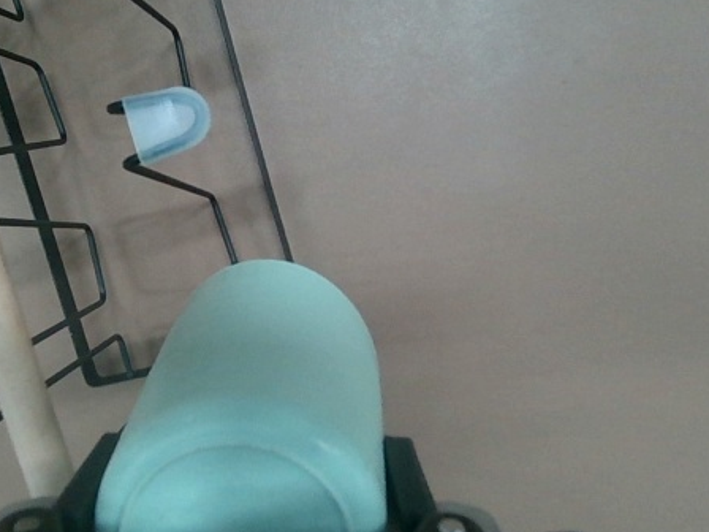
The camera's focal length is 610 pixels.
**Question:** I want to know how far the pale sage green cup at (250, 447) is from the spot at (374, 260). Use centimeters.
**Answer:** 23.6 cm

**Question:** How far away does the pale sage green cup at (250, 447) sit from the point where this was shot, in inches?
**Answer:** 4.2 in

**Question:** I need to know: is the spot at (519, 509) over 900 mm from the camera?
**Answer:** No

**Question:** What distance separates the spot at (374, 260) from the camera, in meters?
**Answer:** 0.340 m

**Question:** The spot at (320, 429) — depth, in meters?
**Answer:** 0.112 m

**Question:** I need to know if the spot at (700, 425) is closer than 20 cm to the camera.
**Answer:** No

